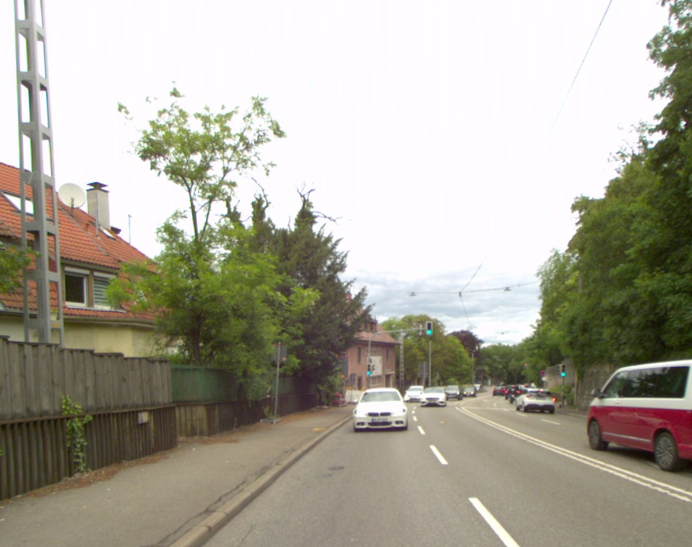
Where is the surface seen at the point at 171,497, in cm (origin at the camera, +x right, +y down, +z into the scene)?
(-242, 308, 665)

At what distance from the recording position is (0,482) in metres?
5.82

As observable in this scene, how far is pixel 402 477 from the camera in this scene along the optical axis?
9.16 metres

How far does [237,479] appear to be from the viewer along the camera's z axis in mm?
8023

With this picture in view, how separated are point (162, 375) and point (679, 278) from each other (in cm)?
1849

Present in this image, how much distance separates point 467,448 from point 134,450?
28.0 ft

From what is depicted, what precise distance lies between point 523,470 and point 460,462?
1.63 m

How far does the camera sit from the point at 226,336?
13848 millimetres

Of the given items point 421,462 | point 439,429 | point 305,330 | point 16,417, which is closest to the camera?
point 16,417

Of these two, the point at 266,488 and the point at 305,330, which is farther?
the point at 305,330

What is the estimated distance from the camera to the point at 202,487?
7.27 meters

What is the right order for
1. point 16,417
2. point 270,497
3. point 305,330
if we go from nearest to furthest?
point 16,417 → point 270,497 → point 305,330

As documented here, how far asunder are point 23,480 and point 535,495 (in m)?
7.23

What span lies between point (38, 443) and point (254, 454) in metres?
4.94

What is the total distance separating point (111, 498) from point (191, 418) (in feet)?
20.9

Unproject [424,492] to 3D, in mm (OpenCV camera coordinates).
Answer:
(1287, 3563, 7792)

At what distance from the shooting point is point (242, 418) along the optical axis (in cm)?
1587

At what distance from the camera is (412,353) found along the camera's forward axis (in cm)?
7127

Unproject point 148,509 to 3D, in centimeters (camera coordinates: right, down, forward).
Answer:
(-250, 294, 601)

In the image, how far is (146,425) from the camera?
31.6 ft

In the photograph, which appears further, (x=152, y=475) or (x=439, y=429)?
(x=439, y=429)

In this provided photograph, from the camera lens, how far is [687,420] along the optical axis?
7558mm

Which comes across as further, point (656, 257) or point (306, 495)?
point (656, 257)
